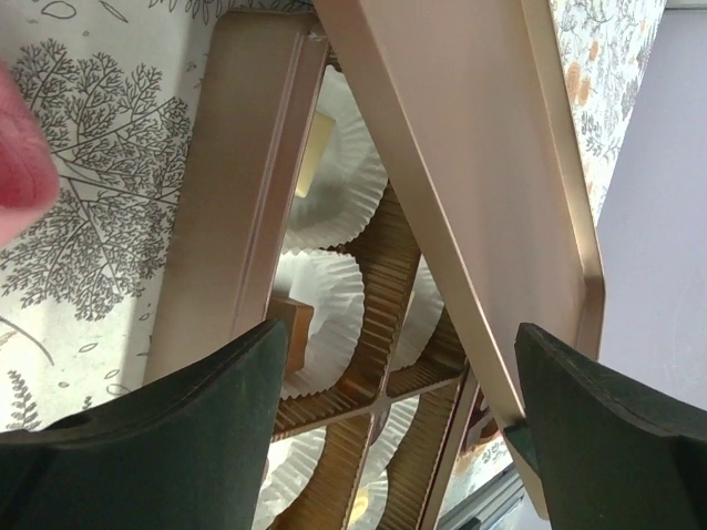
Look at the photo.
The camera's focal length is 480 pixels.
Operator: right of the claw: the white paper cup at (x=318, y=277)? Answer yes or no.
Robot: No.
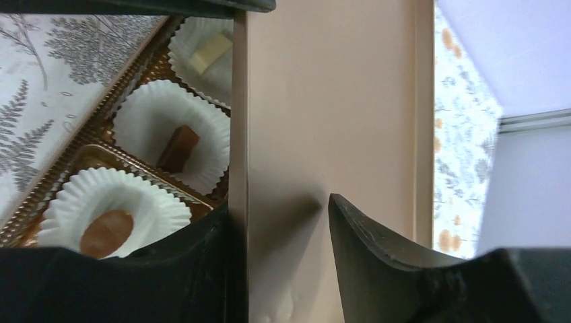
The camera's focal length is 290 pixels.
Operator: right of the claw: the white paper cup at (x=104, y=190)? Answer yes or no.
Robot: No.
